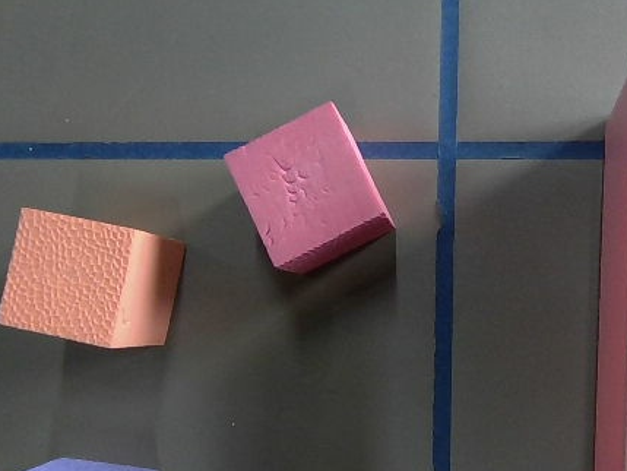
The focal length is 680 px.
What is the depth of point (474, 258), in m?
0.379
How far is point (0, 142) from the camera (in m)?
0.400
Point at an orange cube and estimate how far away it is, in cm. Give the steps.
Location: (92, 283)
Opposite edges: (79, 341), (104, 223)
Size in the image = sqrt((104 - 79)^2 + (341 - 223)^2) = 121 px
True size ≈ 5.9 cm
Distance = focal length * true size / size in the image = 680 * 5.9 / 121 = 33.2 cm
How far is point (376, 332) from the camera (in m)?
0.382
